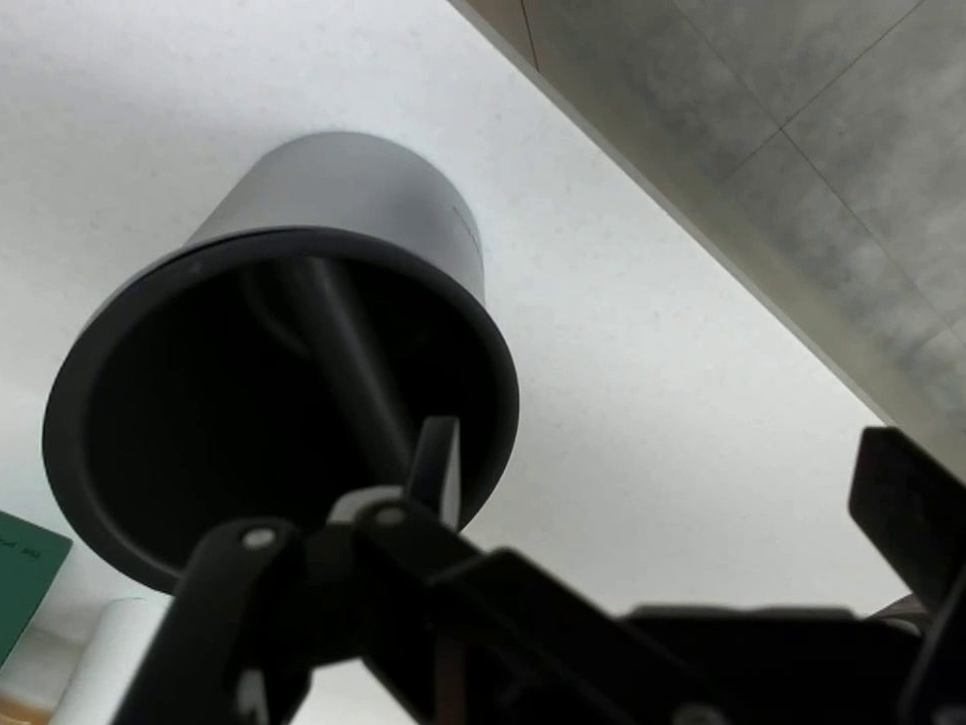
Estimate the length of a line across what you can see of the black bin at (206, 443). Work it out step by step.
True span ≈ 15.9 cm
Edges: (47, 404), (485, 308)
Span in the image = √((485 - 47)² + (404 - 308)²) = 448 px
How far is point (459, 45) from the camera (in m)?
0.366
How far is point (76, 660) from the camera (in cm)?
61.7
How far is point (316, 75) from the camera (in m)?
0.371
